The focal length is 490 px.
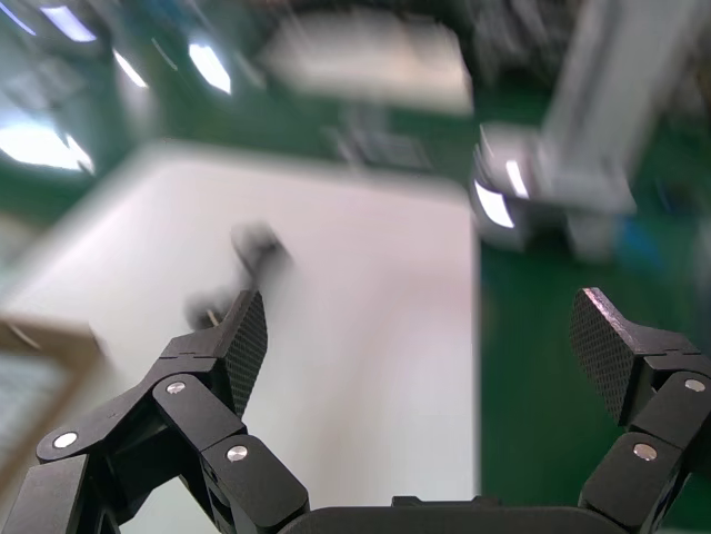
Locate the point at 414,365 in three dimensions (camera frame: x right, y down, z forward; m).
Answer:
(0.064, 0.106, 0.515)

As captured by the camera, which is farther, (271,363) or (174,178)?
(174,178)

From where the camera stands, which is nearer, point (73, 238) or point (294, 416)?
point (294, 416)

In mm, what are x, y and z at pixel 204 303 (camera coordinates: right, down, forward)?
(-176, 43, 580)

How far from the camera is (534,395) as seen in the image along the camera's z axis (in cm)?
48.8

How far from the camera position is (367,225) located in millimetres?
684

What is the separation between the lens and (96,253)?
0.640 m

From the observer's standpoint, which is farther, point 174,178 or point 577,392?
point 174,178

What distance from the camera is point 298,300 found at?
0.583 m

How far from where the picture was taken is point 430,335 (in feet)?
1.787

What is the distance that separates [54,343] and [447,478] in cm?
41.8

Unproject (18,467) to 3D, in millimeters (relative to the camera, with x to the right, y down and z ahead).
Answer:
(-295, 176, 436)

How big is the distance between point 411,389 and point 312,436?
0.360 feet

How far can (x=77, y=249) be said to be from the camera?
64.4 centimetres

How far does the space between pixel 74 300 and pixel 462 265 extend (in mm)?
472

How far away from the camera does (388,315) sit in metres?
0.567

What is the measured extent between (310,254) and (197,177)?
0.839 ft

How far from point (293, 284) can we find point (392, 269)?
0.414 ft

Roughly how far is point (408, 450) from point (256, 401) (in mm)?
158

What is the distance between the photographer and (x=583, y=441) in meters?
0.449

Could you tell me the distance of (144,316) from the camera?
56.5 centimetres
